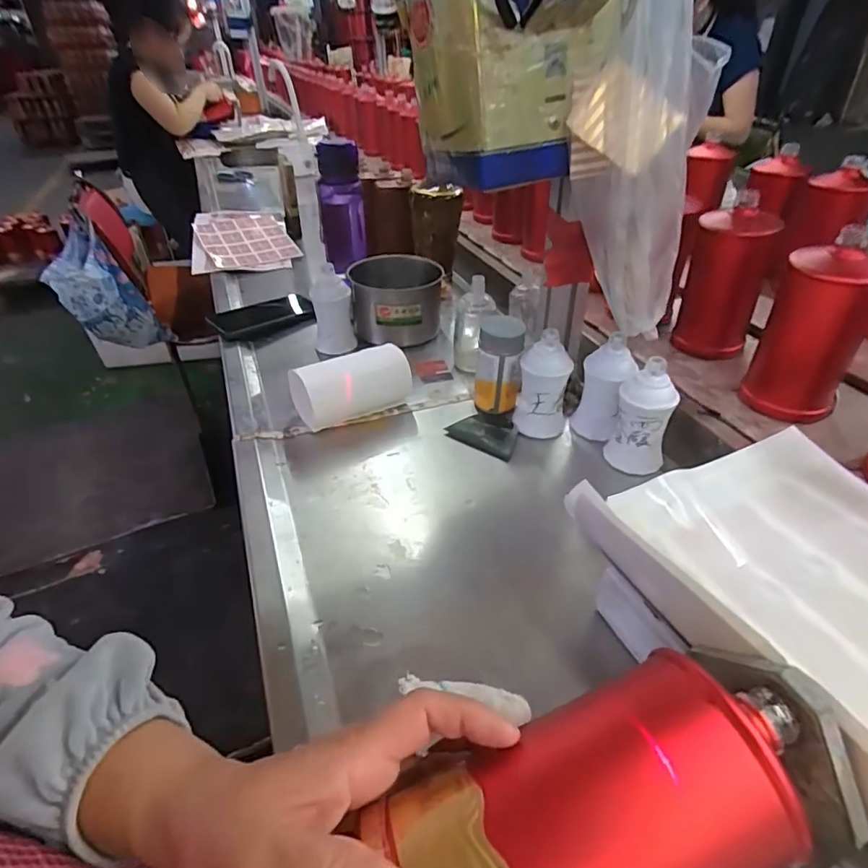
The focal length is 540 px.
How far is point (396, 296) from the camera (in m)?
0.754
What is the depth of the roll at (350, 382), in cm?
64.4
